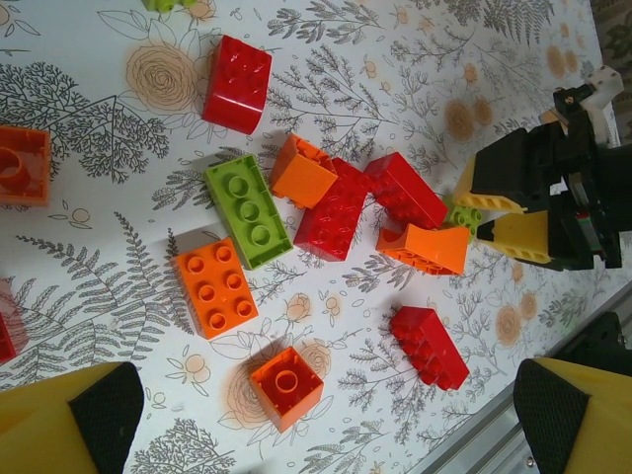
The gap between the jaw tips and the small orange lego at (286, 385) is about 14.2 cm.
